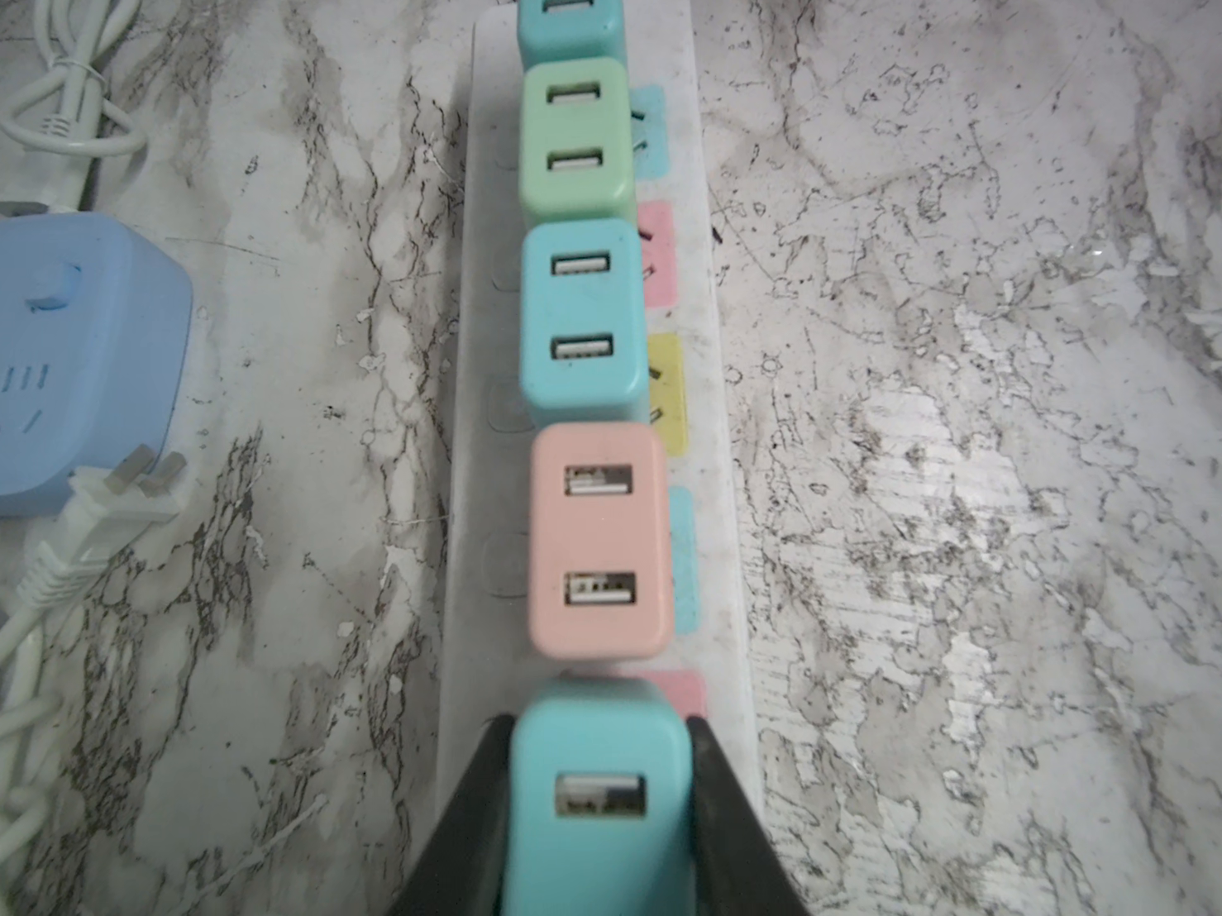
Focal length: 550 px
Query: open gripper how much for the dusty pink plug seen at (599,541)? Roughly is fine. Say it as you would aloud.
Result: one inch
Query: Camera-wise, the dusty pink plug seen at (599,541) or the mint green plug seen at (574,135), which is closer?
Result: the dusty pink plug
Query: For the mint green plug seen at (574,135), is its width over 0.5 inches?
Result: yep
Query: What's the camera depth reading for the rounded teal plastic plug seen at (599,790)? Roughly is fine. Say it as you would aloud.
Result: three inches
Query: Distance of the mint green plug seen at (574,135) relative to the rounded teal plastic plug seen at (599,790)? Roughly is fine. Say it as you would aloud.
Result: five inches
